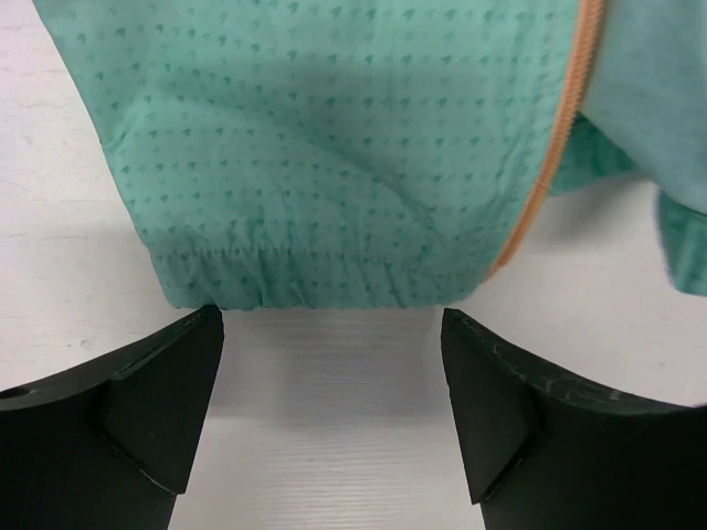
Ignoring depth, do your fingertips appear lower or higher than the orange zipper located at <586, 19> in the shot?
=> Lower.
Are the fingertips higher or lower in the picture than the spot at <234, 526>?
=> Higher.
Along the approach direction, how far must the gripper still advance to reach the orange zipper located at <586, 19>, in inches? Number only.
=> 1.2
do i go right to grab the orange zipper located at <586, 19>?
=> Yes.
